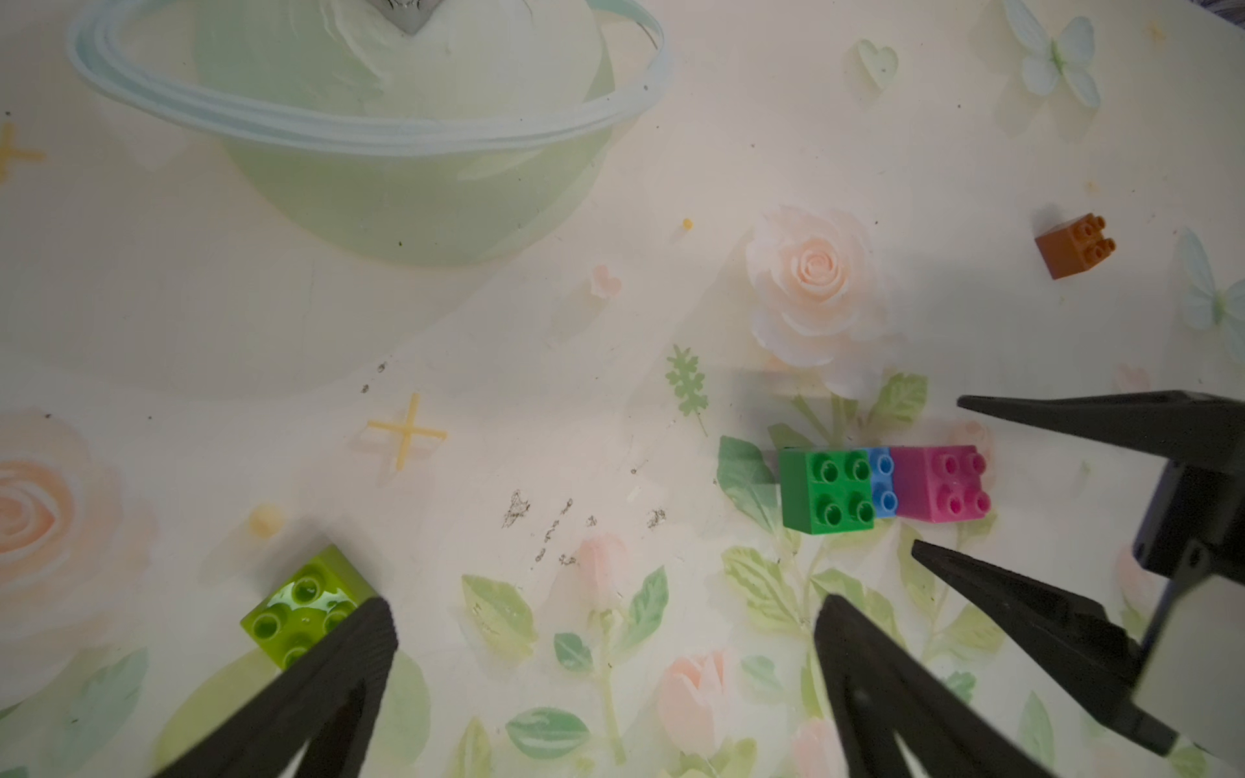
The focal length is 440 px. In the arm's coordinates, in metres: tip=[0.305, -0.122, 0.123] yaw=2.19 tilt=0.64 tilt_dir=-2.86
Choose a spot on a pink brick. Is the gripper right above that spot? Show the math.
Pink brick: at (940, 493)
Where the gripper would land: (551, 521)
Gap right in the picture ≈ 0.180 m
Gap up in the picture ≈ 0.012 m
Picture right, in the arm's axes = (cos(yaw), sin(yaw)) = (cos(2.19), sin(2.19)) = (-0.580, 0.814)
Picture up, in the arm's axes = (-sin(yaw), cos(yaw)) = (-0.814, -0.580)
Move = gap right * picture right + gap up * picture up = 0.180 * (-0.580, 0.814) + 0.012 * (-0.814, -0.580) = (-0.114, 0.140) m
Goal = tip + move = (0.305, -0.122) + (-0.114, 0.140) = (0.191, 0.018) m
Length of the move = sqrt((-0.114)^2 + 0.140^2) = 0.181 m
Lined up (within 0.02 m)? 0.181 >= 0.02, so no
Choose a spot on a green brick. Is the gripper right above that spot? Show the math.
Green brick: at (326, 590)
Where the gripper would land: (551, 521)
Gap right in the picture ≈ -0.088 m
Gap up in the picture ≈ -0.016 m
Picture right, in the arm's axes = (cos(yaw), sin(yaw)) = (cos(2.19), sin(2.19)) = (-0.580, 0.814)
Picture up, in the arm's axes = (-sin(yaw), cos(yaw)) = (-0.814, -0.580)
Move = gap right * picture right + gap up * picture up = -0.088 * (-0.580, 0.814) + (-0.016) * (-0.814, -0.580) = (0.064, -0.062) m
Goal = tip + move = (0.305, -0.122) + (0.064, -0.062) = (0.369, -0.184) m
Length of the move = sqrt(0.064^2 + (-0.062)^2) = 0.089 m
Lined up (within 0.02 m)? 0.089 >= 0.02, so no
